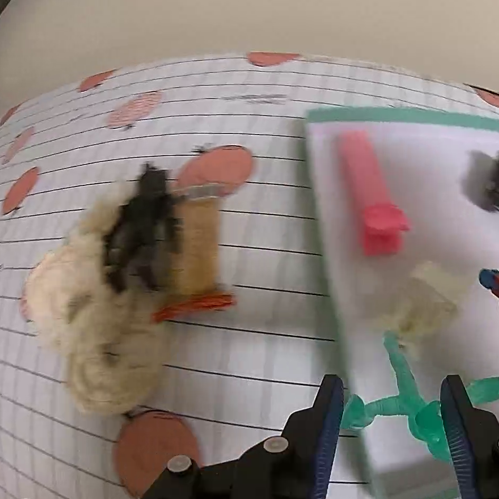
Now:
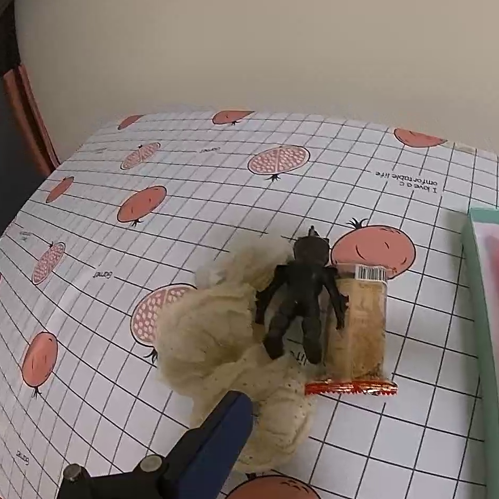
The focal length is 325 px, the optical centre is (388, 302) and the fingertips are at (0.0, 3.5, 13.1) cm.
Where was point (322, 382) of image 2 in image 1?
[166, 307]
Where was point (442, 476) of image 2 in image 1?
[297, 383]
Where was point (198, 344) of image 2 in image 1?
[55, 299]
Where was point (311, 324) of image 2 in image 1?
[148, 253]
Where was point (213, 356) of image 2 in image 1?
[69, 307]
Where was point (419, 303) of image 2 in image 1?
[262, 212]
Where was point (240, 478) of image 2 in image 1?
[120, 420]
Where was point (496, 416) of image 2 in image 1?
[342, 311]
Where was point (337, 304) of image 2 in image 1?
[171, 228]
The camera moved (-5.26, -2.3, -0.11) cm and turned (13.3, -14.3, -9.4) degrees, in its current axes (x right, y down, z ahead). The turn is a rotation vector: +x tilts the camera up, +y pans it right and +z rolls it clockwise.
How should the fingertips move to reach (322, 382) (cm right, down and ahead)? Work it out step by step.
Same point in image 1: (166, 307)
Lens distortion: too large to triangulate
Depth ≈ 19.5 cm
Right of the camera ≈ -4.1 cm
Down from the camera ≈ 5.0 cm
Offset = (right, down, depth) − fingertips = (-4.1, 5.0, 19.5) − (0.0, 3.5, 13.1) = (-4.1, 1.5, 6.4) cm
Would the fingertips close on that exact spot? no
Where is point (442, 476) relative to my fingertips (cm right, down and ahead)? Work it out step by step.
Same point in image 1: (297, 383)
Lens distortion: too large to triangulate
Depth ≈ 18.1 cm
Right of the camera ≈ 3.4 cm
Down from the camera ≈ 10.9 cm
Offset = (right, down, depth) − fingertips = (3.4, 10.9, 18.1) − (0.0, 3.5, 13.1) = (3.4, 7.4, 5.0) cm
Would the fingertips close on that exact spot? no
